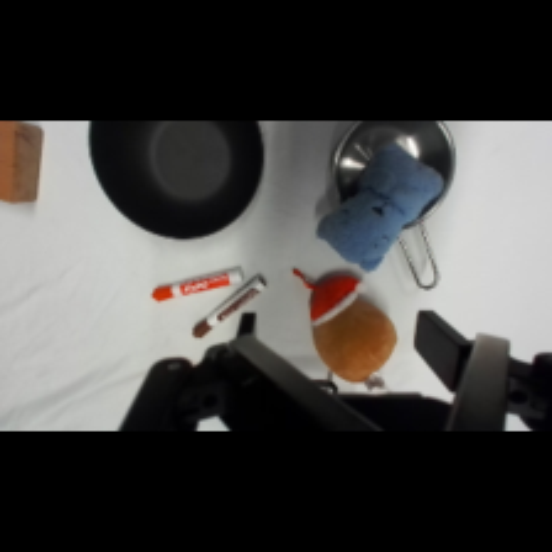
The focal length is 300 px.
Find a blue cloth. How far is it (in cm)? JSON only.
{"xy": [395, 188], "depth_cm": 28.8}
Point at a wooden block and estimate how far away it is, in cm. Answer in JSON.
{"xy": [20, 141], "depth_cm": 32.4}
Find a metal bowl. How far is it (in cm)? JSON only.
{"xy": [430, 141], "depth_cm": 33.5}
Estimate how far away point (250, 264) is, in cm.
39.9
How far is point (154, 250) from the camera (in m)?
0.390
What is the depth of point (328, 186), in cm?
37.3
